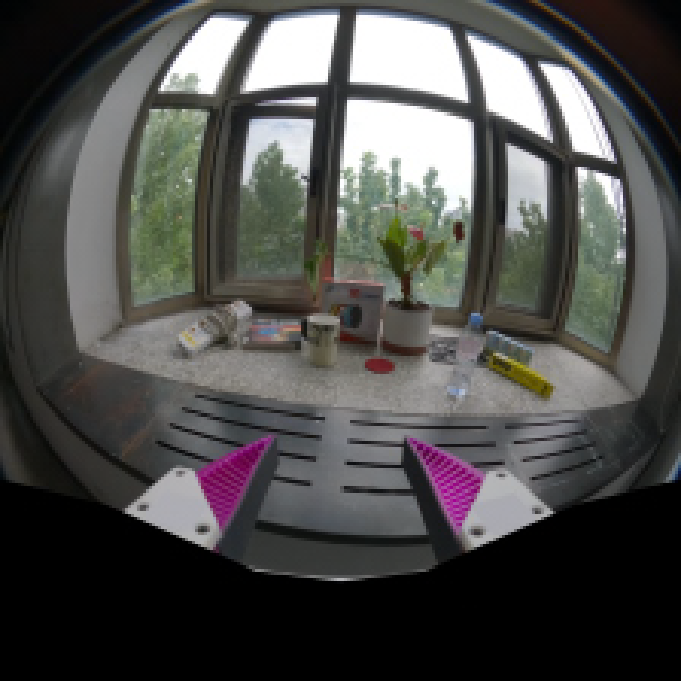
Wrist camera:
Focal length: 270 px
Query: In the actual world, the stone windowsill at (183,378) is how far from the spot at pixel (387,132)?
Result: Around 1278mm
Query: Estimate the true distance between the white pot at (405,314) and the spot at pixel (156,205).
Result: Around 1202mm
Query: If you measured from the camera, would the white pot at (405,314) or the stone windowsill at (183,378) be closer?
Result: The stone windowsill
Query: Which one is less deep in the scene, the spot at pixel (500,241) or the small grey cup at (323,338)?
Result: The small grey cup at (323,338)
